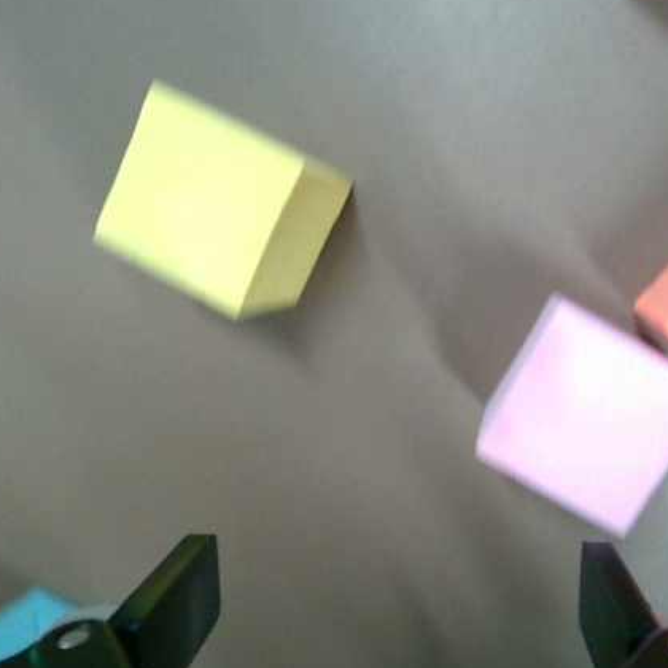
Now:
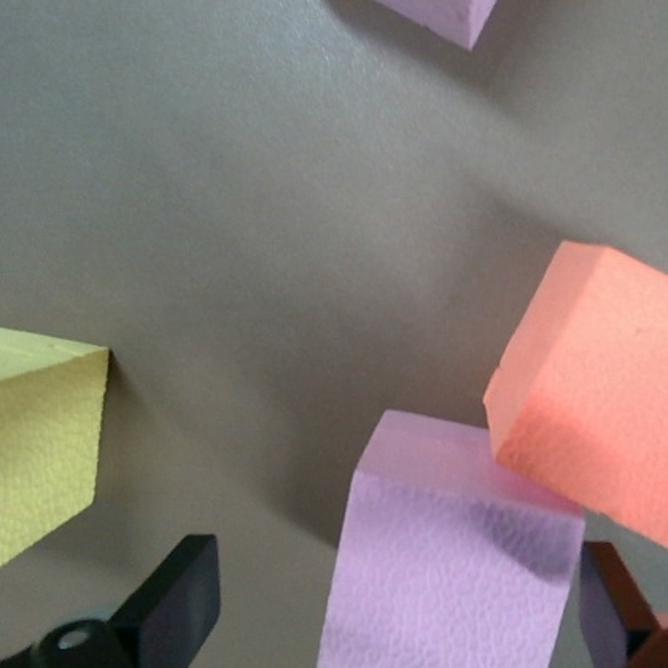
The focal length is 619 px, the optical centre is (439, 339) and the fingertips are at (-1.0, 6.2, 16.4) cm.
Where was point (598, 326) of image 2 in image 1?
out of view
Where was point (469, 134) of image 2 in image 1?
out of view
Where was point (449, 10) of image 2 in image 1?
out of view
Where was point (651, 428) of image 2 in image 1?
out of view
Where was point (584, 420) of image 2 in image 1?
out of view
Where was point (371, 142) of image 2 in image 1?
[611, 85]
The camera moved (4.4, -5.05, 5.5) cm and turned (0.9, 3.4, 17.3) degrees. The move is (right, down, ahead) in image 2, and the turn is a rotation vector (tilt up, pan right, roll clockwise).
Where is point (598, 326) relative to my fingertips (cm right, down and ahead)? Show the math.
In image 1: out of view, so can't triangulate
Estimated depth ≈ 14.4 cm
Right of the camera = (x - centre x) · depth / focal length = (598 - 439) · 14.4 / 619 = 3.7 cm
Down from the camera = (y - centre y) · depth / focal length = (326 - 339) · 14.4 / 619 = -0.3 cm
From the fingertips = (right, down, depth) - fingertips = (3.7, -0.3, 14.4) - (-1.0, 6.2, 16.4) = (4.7, -6.5, -2.0) cm
Between the fingers? no
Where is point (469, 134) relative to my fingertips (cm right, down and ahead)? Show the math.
In image 1: out of view, so can't triangulate
Estimated depth ≈ 19.9 cm
Right of the camera = (x - centre x) · depth / focal length = (469 - 439) · 19.9 / 619 = 1.0 cm
Down from the camera = (y - centre y) · depth / focal length = (134 - 339) · 19.9 / 619 = -6.6 cm
From the fingertips = (right, down, depth) - fingertips = (1.0, -6.6, 19.9) - (-1.0, 6.2, 16.4) = (2.0, -12.8, 3.5) cm
Between the fingers? no
